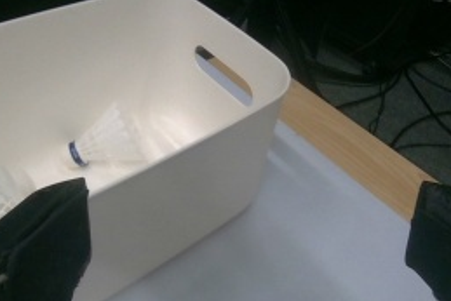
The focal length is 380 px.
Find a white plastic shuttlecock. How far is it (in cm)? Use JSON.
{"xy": [107, 141], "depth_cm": 40.9}
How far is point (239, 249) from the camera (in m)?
0.341
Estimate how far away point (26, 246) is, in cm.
6.4
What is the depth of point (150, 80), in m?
0.400
